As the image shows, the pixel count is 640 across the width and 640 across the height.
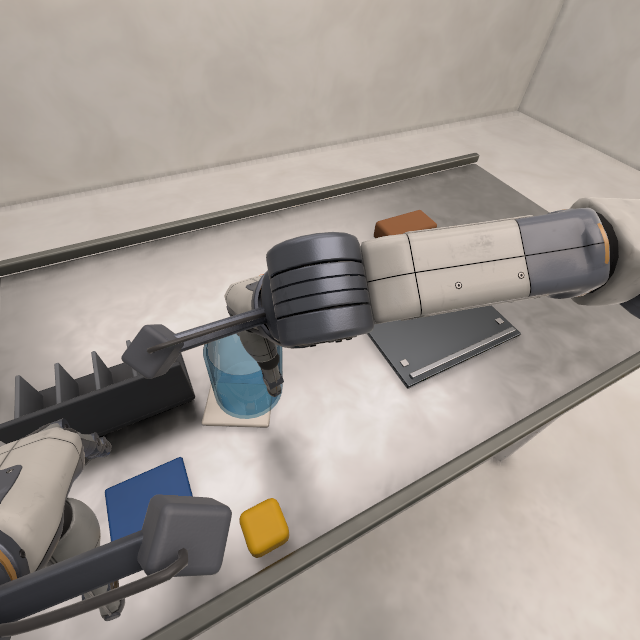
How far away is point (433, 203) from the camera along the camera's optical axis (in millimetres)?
954

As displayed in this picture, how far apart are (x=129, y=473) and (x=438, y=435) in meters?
0.441

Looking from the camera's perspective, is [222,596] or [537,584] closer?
[222,596]

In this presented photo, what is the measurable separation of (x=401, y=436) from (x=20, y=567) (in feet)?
1.527

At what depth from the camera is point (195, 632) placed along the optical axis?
37.0 cm

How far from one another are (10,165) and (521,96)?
4.327 meters

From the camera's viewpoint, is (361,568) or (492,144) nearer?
(361,568)

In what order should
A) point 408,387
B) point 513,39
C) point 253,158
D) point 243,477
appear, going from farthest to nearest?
point 513,39 > point 253,158 > point 408,387 > point 243,477

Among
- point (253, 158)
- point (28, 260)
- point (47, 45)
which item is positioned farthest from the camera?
point (253, 158)

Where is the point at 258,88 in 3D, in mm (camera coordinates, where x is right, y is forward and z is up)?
(-418, 2451, 1574)

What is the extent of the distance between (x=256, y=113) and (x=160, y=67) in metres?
0.654

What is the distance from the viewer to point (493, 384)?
23.81 inches

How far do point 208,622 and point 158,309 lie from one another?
1.596 ft

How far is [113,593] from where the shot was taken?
10.7cm

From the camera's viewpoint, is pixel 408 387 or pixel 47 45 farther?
pixel 47 45

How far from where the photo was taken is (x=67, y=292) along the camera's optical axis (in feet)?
2.269

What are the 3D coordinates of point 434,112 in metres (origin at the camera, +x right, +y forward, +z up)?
(1.035, 3.260, 1.876)

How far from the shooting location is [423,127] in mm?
3322

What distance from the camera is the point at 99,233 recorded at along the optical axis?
7.006ft

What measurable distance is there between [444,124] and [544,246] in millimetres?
3812

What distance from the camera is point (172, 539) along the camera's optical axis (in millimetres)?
119

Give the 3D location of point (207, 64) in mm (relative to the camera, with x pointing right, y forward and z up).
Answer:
(-694, 2224, 1576)

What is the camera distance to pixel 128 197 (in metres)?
2.388
